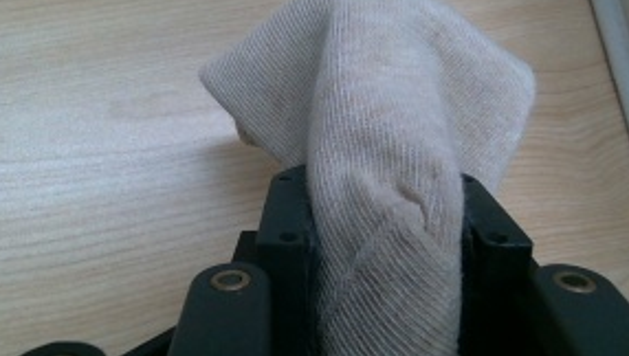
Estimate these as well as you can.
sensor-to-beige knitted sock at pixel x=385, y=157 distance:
0.086 m.
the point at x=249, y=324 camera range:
0.063 m.
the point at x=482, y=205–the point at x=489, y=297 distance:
0.018 m.
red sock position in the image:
Not in frame.
